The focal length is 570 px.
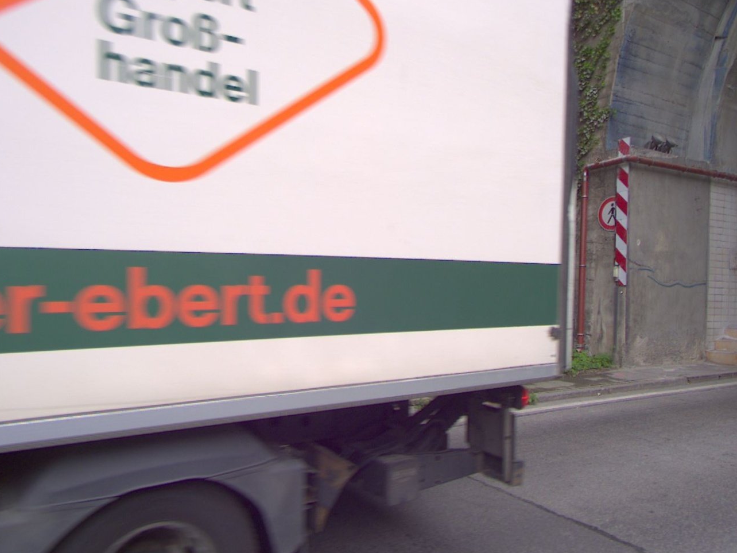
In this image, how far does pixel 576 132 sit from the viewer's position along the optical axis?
2968 millimetres

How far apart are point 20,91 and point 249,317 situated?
3.14ft

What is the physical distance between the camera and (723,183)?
11.9m

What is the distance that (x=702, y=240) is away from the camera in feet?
37.7

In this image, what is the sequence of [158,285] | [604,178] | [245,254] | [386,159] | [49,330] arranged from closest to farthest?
[49,330] → [158,285] → [245,254] → [386,159] → [604,178]

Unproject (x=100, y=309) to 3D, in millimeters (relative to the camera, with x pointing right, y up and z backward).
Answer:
(-842, -101, -1722)

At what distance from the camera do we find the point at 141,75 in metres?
1.76

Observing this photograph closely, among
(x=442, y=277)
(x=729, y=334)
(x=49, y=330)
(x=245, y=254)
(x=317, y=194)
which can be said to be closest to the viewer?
(x=49, y=330)

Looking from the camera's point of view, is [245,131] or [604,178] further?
[604,178]

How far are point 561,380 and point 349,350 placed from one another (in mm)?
1630

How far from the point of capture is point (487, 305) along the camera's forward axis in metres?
2.64

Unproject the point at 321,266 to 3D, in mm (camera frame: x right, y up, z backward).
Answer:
(-185, 36, -2169)

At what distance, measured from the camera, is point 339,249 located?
7.24 ft

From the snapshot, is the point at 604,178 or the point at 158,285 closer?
the point at 158,285

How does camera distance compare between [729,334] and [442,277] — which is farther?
[729,334]

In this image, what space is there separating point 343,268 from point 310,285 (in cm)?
16

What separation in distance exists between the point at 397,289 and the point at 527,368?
2.86 ft

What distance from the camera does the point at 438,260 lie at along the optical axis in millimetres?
2482

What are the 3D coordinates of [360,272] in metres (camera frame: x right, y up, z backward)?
(-0.04, 0.02, -2.25)

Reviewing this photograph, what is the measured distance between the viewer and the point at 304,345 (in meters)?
2.12

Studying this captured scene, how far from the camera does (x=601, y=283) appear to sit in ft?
10.1

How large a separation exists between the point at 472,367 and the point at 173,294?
139 centimetres

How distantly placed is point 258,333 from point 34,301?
0.71 m
